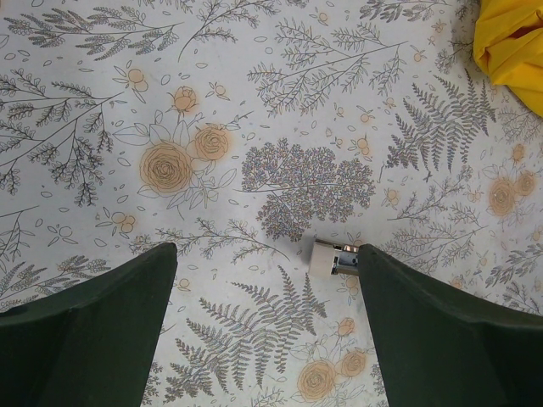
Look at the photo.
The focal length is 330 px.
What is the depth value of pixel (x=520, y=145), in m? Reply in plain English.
Pixel (x=520, y=145) is at a depth of 0.380 m.

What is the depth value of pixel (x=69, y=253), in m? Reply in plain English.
Seen from the camera, pixel (x=69, y=253) lies at a depth of 0.239 m.

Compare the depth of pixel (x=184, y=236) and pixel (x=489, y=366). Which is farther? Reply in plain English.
Of pixel (x=184, y=236) and pixel (x=489, y=366), the one farther from the camera is pixel (x=184, y=236).

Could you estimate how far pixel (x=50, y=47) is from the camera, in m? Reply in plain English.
Seen from the camera, pixel (x=50, y=47) lies at a depth of 0.227 m.

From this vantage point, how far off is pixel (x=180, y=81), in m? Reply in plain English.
Relative to the camera, pixel (x=180, y=81) sits at a depth of 0.256 m.

